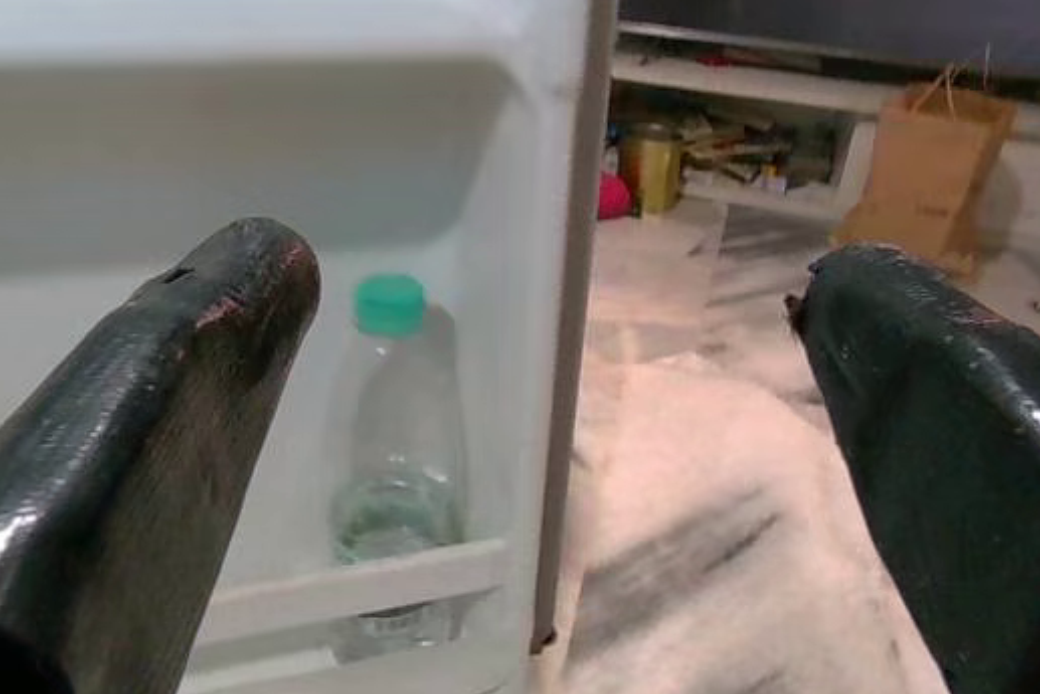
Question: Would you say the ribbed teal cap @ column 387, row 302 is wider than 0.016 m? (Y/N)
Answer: Y.

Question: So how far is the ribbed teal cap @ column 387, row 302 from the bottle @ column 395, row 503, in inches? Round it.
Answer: 4

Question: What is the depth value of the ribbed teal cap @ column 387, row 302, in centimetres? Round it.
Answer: 35

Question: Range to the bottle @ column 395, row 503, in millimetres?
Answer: 384

